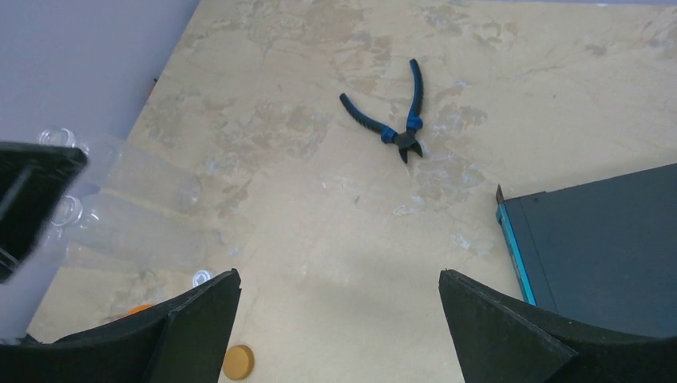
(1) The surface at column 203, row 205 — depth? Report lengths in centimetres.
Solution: Seen from the camera, the surface at column 203, row 205 lies at a depth of 53.6 centimeters.
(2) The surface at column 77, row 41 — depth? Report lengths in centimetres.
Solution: Seen from the camera, the surface at column 77, row 41 lies at a depth of 55.9 centimeters.
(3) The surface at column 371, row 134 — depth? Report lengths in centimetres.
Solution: Seen from the camera, the surface at column 371, row 134 lies at a depth of 48.1 centimeters.
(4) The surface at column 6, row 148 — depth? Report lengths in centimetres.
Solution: Seen from the camera, the surface at column 6, row 148 lies at a depth of 17.2 centimeters.
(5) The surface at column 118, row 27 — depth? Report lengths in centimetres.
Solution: Seen from the camera, the surface at column 118, row 27 lies at a depth of 60.9 centimeters.
